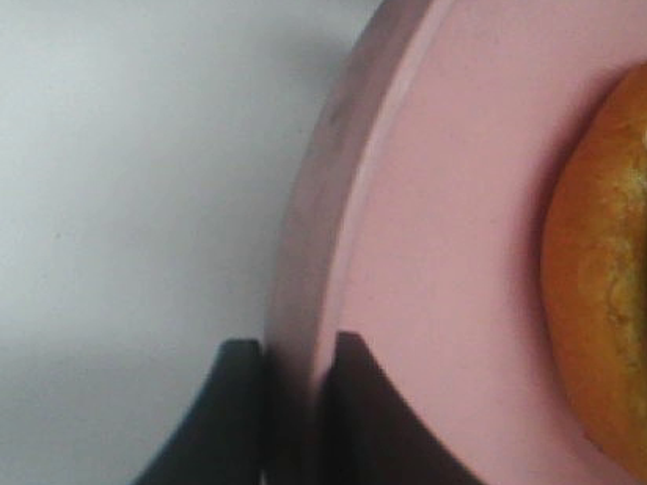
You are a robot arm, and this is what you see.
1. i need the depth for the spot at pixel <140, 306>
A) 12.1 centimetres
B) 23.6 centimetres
B
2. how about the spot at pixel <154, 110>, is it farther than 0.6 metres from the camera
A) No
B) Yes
A
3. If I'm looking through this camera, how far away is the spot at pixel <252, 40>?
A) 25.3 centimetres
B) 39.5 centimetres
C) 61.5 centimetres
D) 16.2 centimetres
A
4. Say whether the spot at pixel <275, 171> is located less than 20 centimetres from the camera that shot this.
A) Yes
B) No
B
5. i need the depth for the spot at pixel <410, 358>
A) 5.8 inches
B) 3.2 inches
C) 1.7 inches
A
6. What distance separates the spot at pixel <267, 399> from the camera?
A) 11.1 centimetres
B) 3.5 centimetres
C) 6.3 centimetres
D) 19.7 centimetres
A
